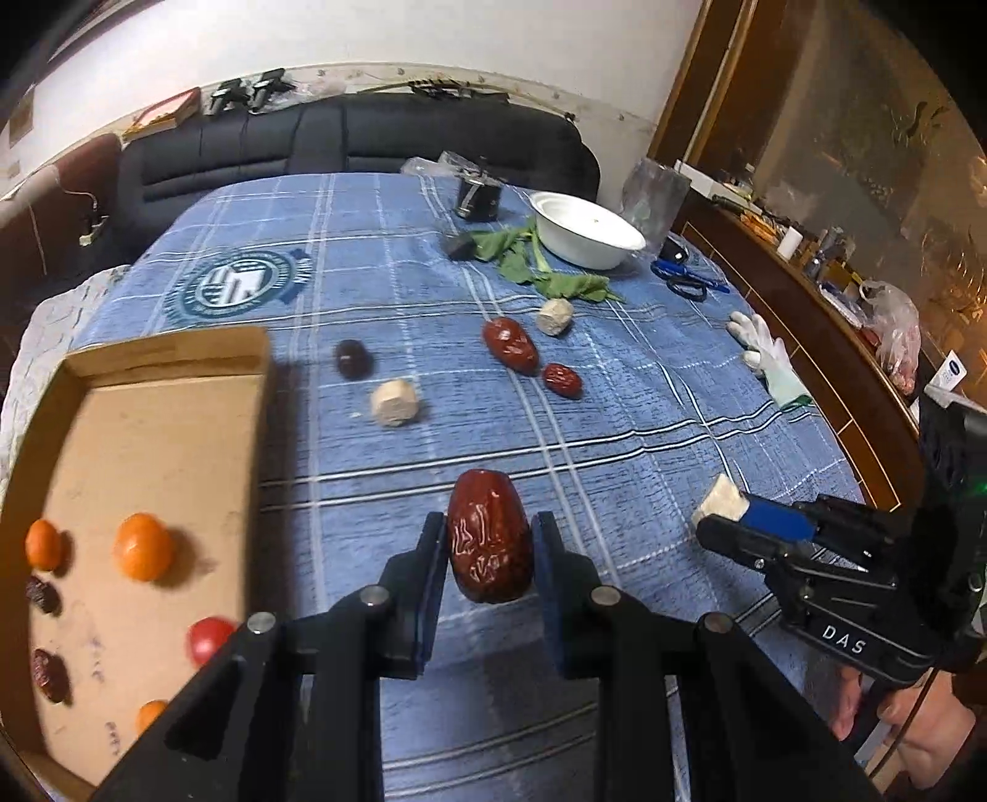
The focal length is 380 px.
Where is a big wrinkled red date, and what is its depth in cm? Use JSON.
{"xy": [489, 535], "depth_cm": 10.4}
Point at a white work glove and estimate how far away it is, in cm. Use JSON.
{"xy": [768, 358], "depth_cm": 34.9}
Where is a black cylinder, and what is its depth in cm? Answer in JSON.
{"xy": [479, 197], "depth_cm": 40.2}
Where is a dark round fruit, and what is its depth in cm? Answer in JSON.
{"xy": [353, 358], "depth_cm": 23.0}
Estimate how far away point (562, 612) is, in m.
0.074
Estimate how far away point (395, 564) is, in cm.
9.2
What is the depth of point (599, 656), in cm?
6.4
